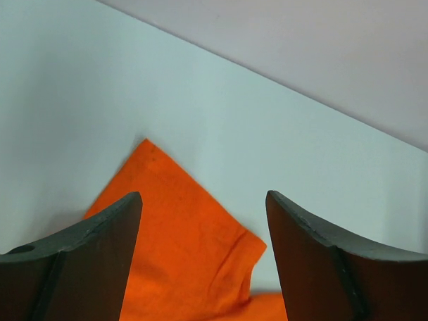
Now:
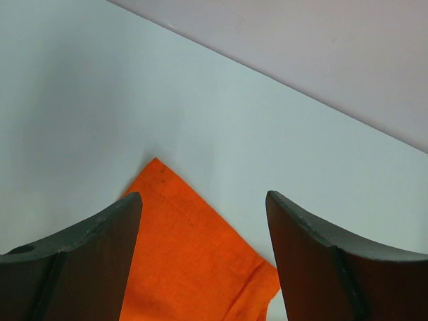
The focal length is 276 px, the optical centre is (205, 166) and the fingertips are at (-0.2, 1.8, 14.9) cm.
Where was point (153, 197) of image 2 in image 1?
[145, 174]
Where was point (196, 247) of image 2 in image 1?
[184, 219]
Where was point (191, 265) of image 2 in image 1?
[181, 234]
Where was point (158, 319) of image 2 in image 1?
[153, 281]
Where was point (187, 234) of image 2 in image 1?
[176, 207]
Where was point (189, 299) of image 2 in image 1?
[181, 264]
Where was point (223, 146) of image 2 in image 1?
[205, 129]
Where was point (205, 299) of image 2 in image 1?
[195, 264]
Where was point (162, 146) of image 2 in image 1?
[151, 128]
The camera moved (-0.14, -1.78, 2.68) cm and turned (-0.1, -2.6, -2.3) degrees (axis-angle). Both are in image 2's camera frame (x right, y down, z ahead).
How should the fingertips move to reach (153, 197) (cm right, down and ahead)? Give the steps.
Same point in image 1: (145, 174)
Lens distortion: small
With the camera's turn undone = (145, 174) rotated by (0.1, 2.6, 2.3) degrees = (158, 171)
Disparity in y = 171 - 197 = -26 px
Pixels from centre = 171 - 166 = 5 px
Depth = (focal length * move down - pixels from centre * move ahead) / disparity = (276 * (-1.78) - 5 * 2.68) / (-26) = (-491.28 - 13.4) / (-26) = -504.68 / (-26) = 19.4 cm
Right of the camera = (x - centre x) * depth / focal length = (153 - 205) * 19.4 / 276 = -3.7 cm
Down from the camera = (y - centre y) * depth / focal length = (197 - 166) * 19.4 / 276 = 2.2 cm
Offset = (right, down, depth) - fingertips = (-3.7, 2.2, 19.4) - (-0.2, 1.8, 14.9) = (-3.5, 0.4, 4.5) cm
Between the fingers? no
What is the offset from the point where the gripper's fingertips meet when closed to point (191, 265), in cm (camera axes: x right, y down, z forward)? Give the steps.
Same point in image 1: (181, 234)
Lens distortion: small
With the camera's turn undone = (181, 234) rotated by (0.1, 2.6, 2.3) degrees = (191, 233)
Disparity in y = 233 - 265 = -32 px
Pixels from centre = 233 - 166 = 67 px
Depth = (focal length * move down - pixels from centre * move ahead) / disparity = (276 * (-1.78) - 67 * 2.68) / (-32) = (-491.28 - 179.56) / (-32) = -670.84 / (-32) = 21.0 cm
Right of the camera = (x - centre x) * depth / focal length = (191 - 205) * 21.0 / 276 = -1.1 cm
Down from the camera = (y - centre y) * depth / focal length = (265 - 166) * 21.0 / 276 = 7.5 cm
Offset = (right, down, depth) - fingertips = (-1.1, 7.5, 21.0) - (-0.2, 1.8, 14.9) = (-0.9, 5.7, 6.1) cm
Between the fingers? no
